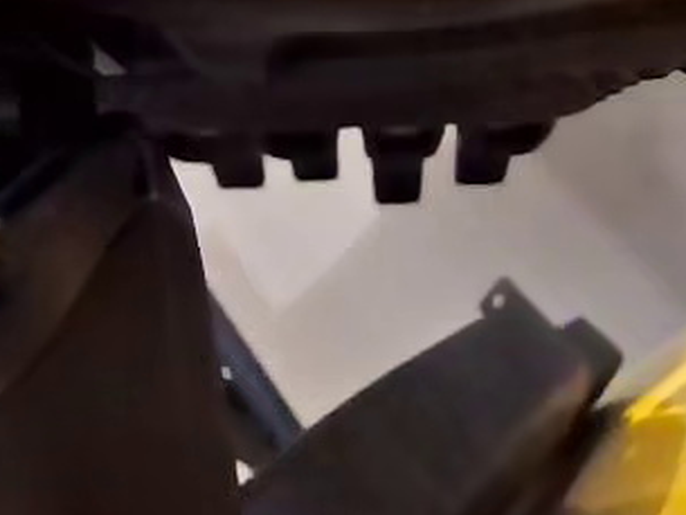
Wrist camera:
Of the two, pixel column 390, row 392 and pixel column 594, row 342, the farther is pixel column 594, row 342.
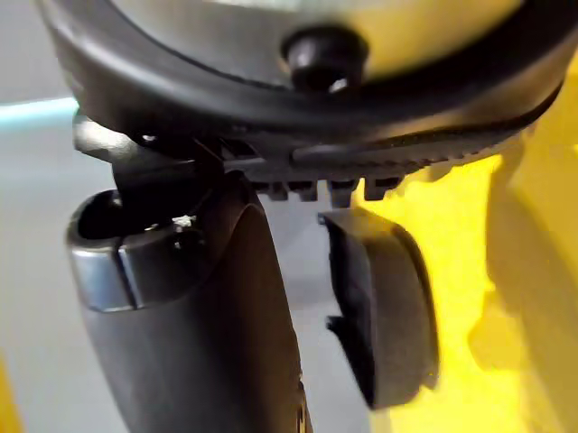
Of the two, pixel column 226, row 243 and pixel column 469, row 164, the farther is pixel column 469, row 164.
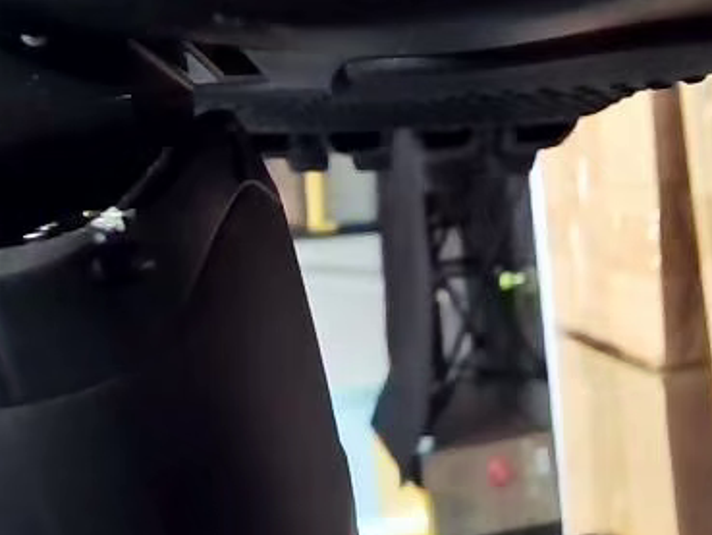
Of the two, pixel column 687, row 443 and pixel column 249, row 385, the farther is pixel column 687, row 443.
